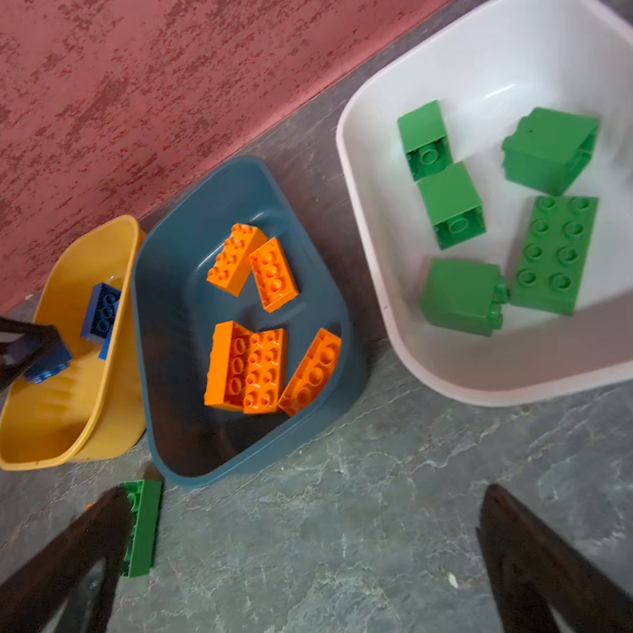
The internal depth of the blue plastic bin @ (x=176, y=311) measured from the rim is 0.064 meters.
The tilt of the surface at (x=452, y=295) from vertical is 87 degrees.
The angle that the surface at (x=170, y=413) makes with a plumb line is 6 degrees.
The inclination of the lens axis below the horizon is 54 degrees.
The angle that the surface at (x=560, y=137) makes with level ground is 1 degree.
